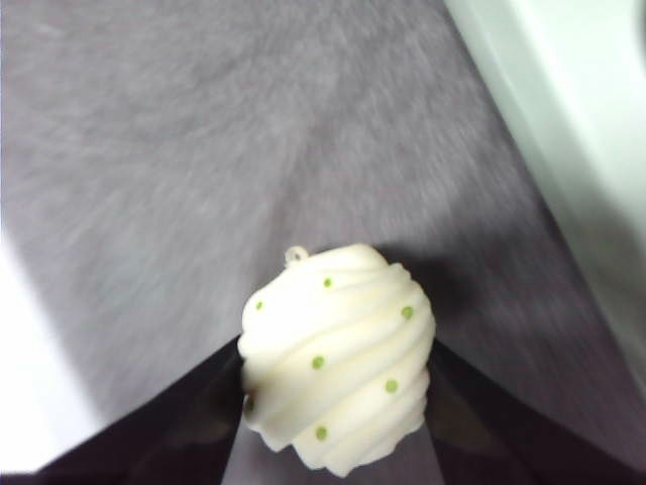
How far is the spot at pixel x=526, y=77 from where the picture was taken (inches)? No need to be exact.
4
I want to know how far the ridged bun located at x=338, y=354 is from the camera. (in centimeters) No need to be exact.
10
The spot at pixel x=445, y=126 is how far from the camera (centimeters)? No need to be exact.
14
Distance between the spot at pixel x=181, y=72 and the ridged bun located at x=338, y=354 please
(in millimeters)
104
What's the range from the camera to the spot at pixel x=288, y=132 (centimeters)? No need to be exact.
15
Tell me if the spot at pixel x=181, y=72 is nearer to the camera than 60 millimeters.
no
